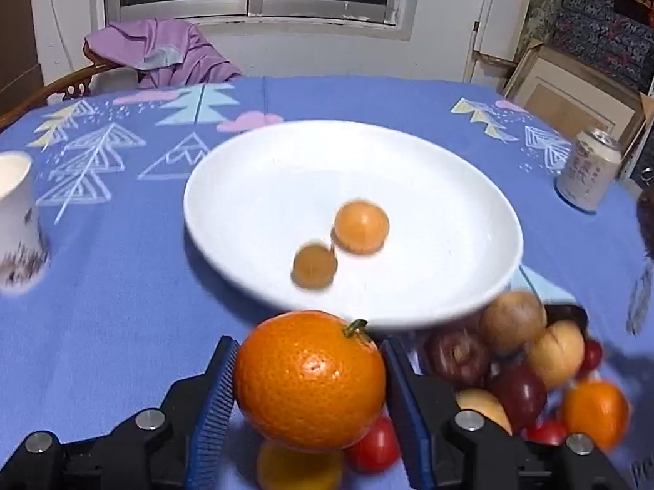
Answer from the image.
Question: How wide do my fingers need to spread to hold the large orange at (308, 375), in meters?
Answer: 0.042 meters

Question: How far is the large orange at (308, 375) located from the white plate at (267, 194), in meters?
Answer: 0.239 meters

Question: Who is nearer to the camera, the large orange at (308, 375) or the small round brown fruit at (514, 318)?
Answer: the large orange

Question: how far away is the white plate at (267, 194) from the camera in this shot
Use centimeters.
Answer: 31.9 centimeters

